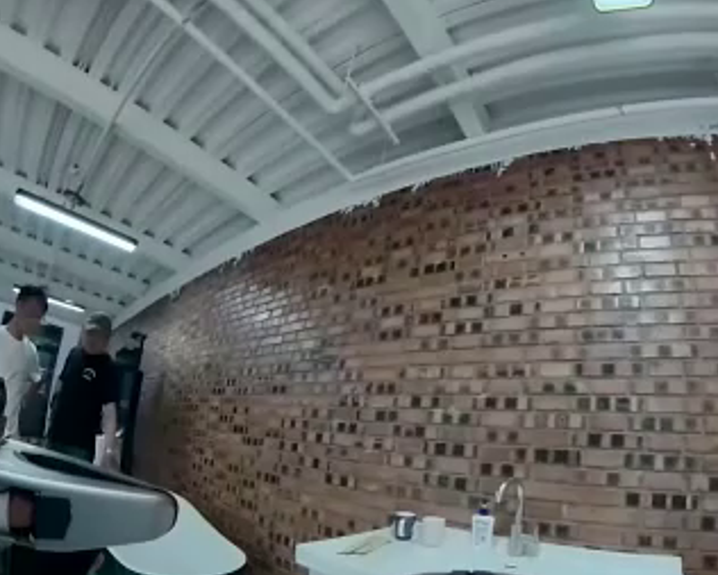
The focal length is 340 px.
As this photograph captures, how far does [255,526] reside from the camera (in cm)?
165.9

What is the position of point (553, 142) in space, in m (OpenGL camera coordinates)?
(0.848, 0.744, -1.483)

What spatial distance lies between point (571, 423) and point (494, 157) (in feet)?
4.366

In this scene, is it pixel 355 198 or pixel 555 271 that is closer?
pixel 555 271

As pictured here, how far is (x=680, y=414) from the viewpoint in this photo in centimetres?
68.5

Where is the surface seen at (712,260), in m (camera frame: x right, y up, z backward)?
(1.182, 0.200, -0.827)

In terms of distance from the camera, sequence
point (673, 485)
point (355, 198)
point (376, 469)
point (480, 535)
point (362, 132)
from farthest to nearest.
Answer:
point (355, 198), point (362, 132), point (376, 469), point (480, 535), point (673, 485)

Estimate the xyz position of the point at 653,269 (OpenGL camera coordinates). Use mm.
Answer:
(1007, 137, -956)

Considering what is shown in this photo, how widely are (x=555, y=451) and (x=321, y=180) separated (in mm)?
2380

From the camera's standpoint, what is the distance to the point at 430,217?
174.8 centimetres

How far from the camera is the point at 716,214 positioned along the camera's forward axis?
883 millimetres

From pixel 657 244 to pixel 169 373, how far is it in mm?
3628

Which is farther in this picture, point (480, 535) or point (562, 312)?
point (562, 312)

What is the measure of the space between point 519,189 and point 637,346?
901mm

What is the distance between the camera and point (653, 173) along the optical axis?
3.698 feet

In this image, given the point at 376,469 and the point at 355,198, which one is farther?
the point at 355,198

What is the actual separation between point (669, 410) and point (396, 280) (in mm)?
1288

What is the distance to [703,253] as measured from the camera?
2.816 ft

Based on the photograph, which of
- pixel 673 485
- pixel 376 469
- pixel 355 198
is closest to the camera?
pixel 673 485

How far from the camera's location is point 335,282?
198.5 cm

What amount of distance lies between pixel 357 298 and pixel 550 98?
1.524m

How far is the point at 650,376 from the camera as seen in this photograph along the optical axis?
80.2 centimetres

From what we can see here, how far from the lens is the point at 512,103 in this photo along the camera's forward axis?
72.05 inches
